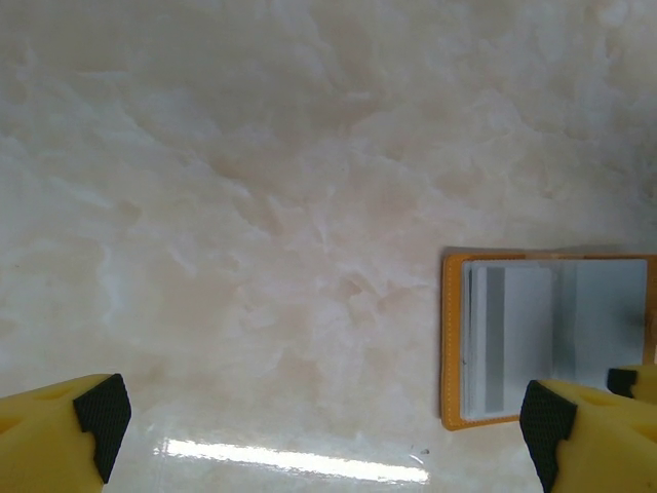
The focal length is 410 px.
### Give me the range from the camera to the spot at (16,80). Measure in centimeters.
18.4cm.

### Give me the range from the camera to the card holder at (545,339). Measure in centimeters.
24.7cm.

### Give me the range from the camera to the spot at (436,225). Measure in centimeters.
24.0cm.

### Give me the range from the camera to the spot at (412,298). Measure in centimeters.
23.6cm.

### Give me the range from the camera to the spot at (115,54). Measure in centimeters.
19.4cm.

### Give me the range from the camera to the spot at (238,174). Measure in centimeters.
21.0cm.

